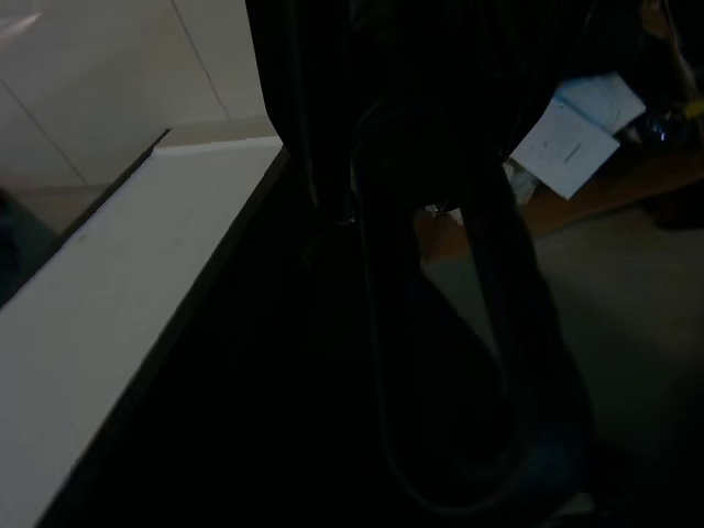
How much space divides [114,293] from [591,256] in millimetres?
815

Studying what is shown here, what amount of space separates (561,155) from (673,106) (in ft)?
0.416

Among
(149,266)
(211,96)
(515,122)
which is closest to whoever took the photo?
(515,122)

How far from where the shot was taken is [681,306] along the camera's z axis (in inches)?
34.13

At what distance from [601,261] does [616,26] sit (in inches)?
19.11

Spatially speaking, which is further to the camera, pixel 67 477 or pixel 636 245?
pixel 636 245

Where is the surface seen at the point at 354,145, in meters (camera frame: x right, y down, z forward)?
(0.000, -0.019, 0.066)

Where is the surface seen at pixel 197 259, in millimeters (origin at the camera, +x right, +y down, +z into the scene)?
(-208, -14, 566)

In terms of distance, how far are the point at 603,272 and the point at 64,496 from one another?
2.964ft

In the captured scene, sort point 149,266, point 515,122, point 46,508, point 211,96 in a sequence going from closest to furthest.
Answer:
point 515,122 → point 46,508 → point 149,266 → point 211,96

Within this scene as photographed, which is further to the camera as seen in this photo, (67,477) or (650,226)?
(650,226)

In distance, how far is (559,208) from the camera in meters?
0.653

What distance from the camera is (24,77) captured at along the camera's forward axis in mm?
840

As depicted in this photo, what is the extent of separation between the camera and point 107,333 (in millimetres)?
504

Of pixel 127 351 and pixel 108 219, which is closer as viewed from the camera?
pixel 127 351

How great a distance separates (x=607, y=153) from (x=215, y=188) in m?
0.557

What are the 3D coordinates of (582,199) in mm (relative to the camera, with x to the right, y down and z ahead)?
(328, -102, 635)

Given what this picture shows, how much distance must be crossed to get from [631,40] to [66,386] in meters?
0.716

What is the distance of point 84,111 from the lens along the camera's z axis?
0.865 metres

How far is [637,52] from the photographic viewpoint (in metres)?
0.485

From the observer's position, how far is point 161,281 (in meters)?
0.552

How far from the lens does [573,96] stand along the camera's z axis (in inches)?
20.86

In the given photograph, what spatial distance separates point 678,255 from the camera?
79.5cm
